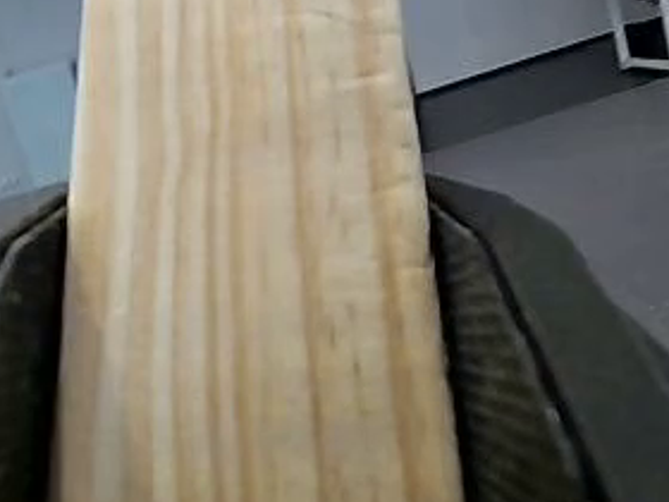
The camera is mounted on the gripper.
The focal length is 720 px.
Query: Depth reading at the spot at (328, 216)?
Result: It's roughly 8.0 cm from the lens.
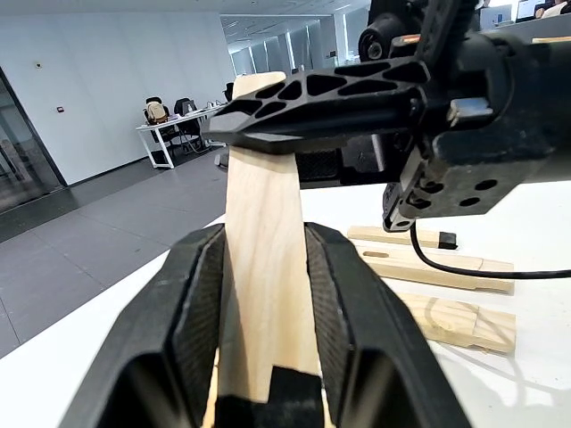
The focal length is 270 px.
Query: Depth reading at the spot at (192, 289)?
Result: It's roughly 6.3 cm from the lens.
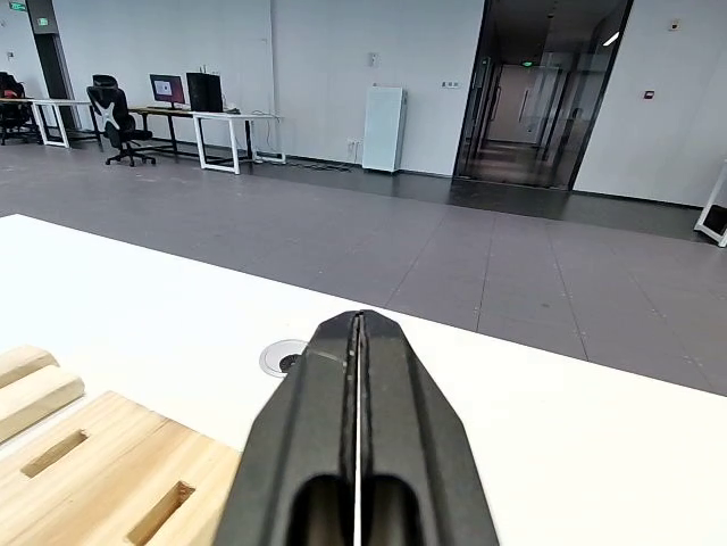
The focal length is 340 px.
Query: Depth reading at the seat board at (102, 455)?
Result: It's roughly 20.4 cm from the lens.
